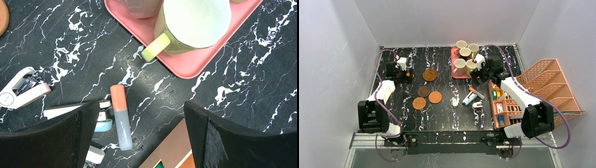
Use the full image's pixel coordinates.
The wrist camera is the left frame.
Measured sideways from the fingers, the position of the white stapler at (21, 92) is 7.6 inches to the left.
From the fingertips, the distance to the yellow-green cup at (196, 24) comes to 4.3 inches.
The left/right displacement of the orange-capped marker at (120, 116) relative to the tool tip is 1.6 inches to the left.
